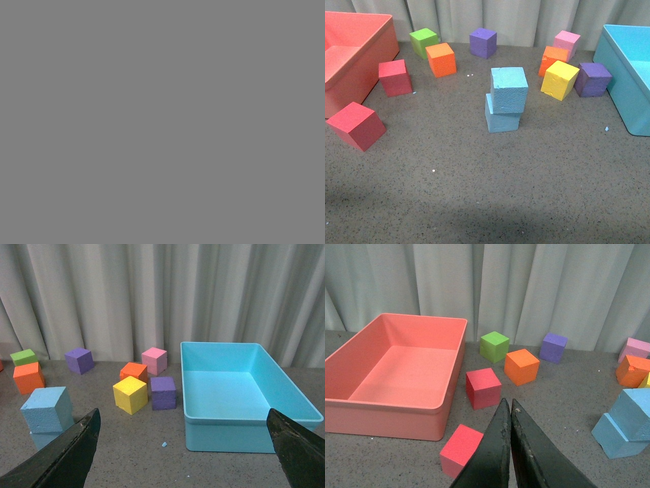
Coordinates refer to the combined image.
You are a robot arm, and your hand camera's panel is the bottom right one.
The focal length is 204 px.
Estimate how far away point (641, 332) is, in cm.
64.1
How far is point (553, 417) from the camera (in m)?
0.436
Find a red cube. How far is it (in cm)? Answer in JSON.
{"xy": [460, 449], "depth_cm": 30.0}
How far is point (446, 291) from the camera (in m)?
0.604
